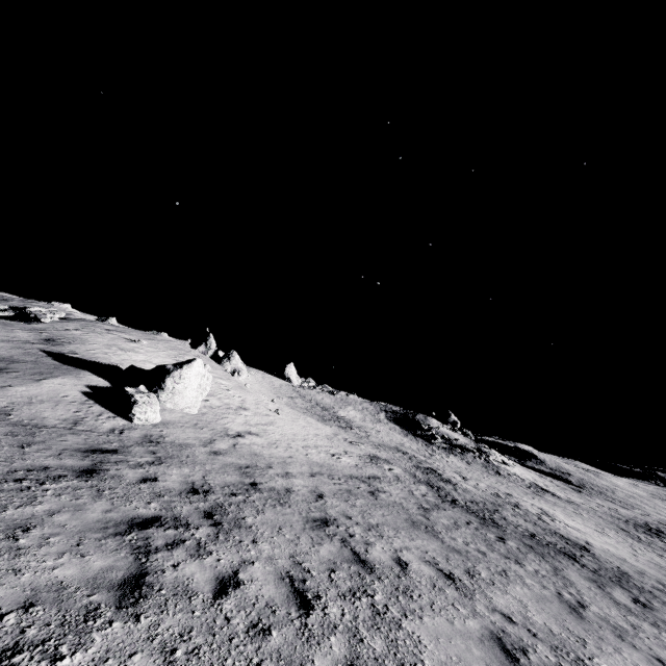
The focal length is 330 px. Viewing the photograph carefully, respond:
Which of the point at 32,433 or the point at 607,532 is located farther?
the point at 607,532

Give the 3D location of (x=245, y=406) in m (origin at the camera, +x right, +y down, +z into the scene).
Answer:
(-5.56, 4.64, 21.06)

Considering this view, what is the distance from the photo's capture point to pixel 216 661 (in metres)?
3.15

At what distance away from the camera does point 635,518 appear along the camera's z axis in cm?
3375

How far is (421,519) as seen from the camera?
1130cm

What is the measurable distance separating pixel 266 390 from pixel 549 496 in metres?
32.1

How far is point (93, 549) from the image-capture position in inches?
168

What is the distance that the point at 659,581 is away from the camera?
1291 cm

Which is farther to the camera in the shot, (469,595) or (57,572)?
(469,595)

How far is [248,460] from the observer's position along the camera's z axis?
39.5 ft

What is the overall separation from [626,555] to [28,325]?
3281 cm

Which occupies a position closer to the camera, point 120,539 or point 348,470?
point 120,539

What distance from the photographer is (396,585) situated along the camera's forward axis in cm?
592

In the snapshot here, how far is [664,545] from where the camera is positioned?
75.4 ft

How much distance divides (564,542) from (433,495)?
571cm

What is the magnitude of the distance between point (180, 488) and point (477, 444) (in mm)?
53113

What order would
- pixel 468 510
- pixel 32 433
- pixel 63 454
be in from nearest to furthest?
pixel 63 454 < pixel 32 433 < pixel 468 510

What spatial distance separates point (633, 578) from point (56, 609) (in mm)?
17509

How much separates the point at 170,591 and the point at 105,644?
40.7 inches

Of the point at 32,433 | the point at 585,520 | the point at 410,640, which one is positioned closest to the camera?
the point at 410,640

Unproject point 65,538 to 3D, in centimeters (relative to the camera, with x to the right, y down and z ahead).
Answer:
(-349, 267, 433)

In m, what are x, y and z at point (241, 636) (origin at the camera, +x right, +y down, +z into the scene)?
(-0.98, 3.26, 3.57)

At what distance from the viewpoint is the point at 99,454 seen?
816 cm
